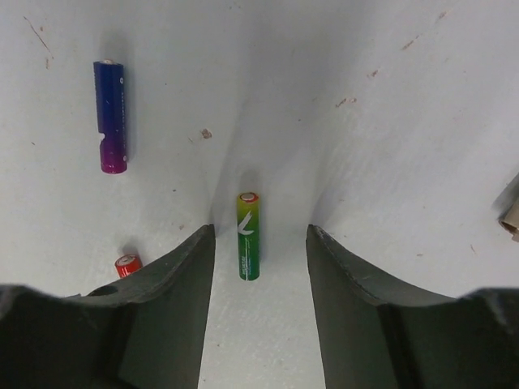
The green battery near [247, 204] lies, in relation to the dark blue battery near [109, 73], on the right side of it in the image.
The gripper lines up with the red battery near [128, 263] by moving to the left.
The vertical direction in the picture that takes the red battery near [128, 263] to the dark blue battery near [109, 73] is up.
